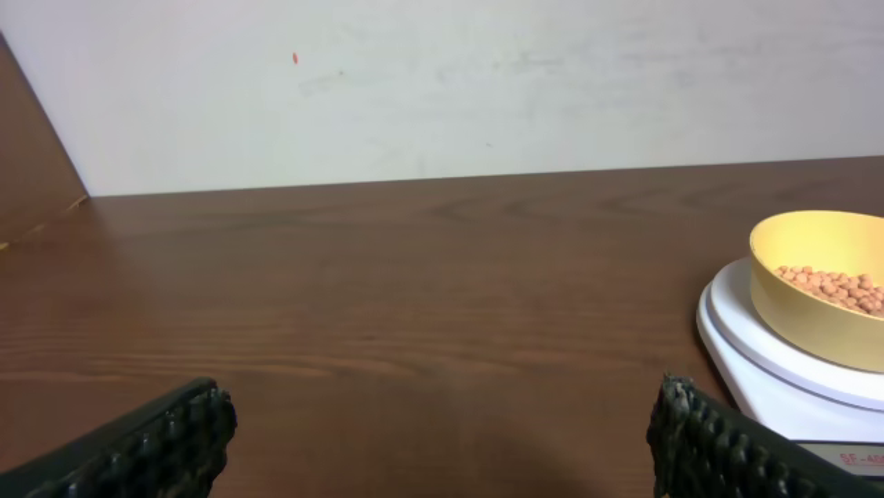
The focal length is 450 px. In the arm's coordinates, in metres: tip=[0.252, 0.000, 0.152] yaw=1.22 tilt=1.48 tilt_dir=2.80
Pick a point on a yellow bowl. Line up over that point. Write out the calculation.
Yellow bowl: pixel (830, 241)
Going straight down, the gripper lands: below the picture
Offset right in the picture ≈ 0.258 m
Offset up in the picture ≈ 0.199 m
Picture right, in the arm's axes = (cos(yaw), sin(yaw)) = (cos(1.22), sin(1.22)) = (0.344, 0.939)
Picture up, in the arm's axes = (-sin(yaw), cos(yaw)) = (-0.939, 0.344)
Move = offset right · picture right + offset up · picture up = 0.258 · (0.344, 0.939) + 0.199 · (-0.939, 0.344) = (-0.098, 0.311) m
New position = tip + move = (0.252, 0.000) + (-0.098, 0.311) = (0.154, 0.311) m
Distance to move = √((-0.098)² + 0.311²) = 0.326 m
Already lined up (within 0.02 m)? 0.326 ≥ 0.02, so no
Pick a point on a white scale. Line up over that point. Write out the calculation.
White scale: pixel (811, 399)
Going straight down, the gripper lands: below the picture
Offset right in the picture ≈ 0.196 m
Offset up in the picture ≈ 0.105 m
Picture right, in the arm's axes = (cos(yaw), sin(yaw)) = (cos(1.22), sin(1.22)) = (0.344, 0.939)
Picture up, in the arm's axes = (-sin(yaw), cos(yaw)) = (-0.939, 0.344)
Move = offset right · picture right + offset up · picture up = 0.196 · (0.344, 0.939) + 0.105 · (-0.939, 0.344) = (-0.031, 0.220) m
New position = tip + move = (0.252, 0.000) + (-0.031, 0.220) = (0.221, 0.220) m
Distance to move = √((-0.031)² + 0.220²) = 0.222 m
Already lined up (within 0.02 m)? 0.222 ≥ 0.02, so no
